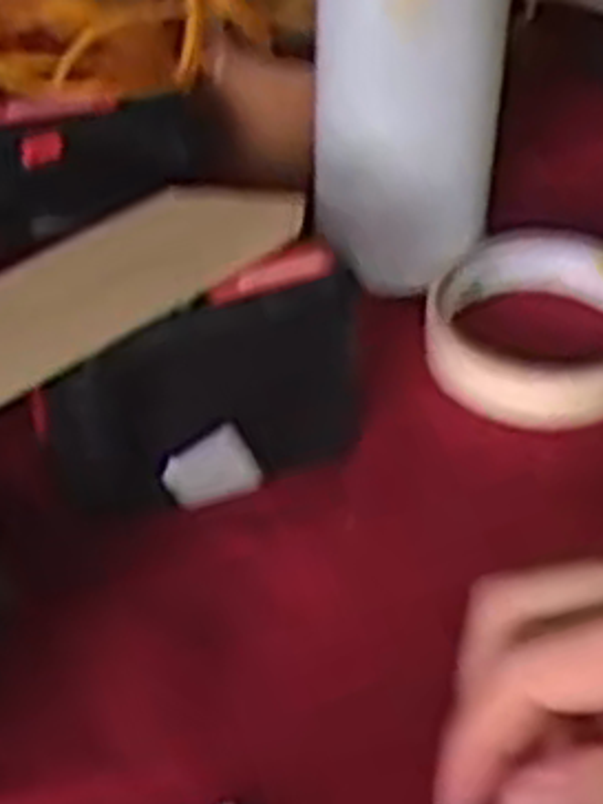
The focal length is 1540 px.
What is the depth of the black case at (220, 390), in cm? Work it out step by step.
Endpoints: (45, 446), (357, 362)
Actual size ≈ 10.5 cm
Size in pixels = sqrt((357 - 45)^2 + (446 - 362)^2) = 323 px
Distance = focal length * actual size / size in pixels = 1540 * 10.5 / 323 = 50.1 cm
